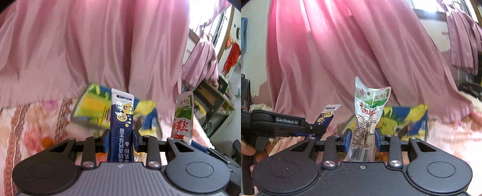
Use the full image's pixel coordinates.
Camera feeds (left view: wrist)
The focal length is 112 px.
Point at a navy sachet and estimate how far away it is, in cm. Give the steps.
Pixel: (121, 126)
Opposite edges: (110, 125), (132, 126)
Apparent size = sqrt((132 - 110)^2 + (126 - 125)^2) = 22 px
Physical size ≈ 2.9 cm
Depth = focal length * physical size / apparent size = 112 * 2.9 / 22 = 14.8 cm
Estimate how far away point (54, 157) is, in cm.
6.0
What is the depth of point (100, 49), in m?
0.447
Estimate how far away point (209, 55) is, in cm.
62.6
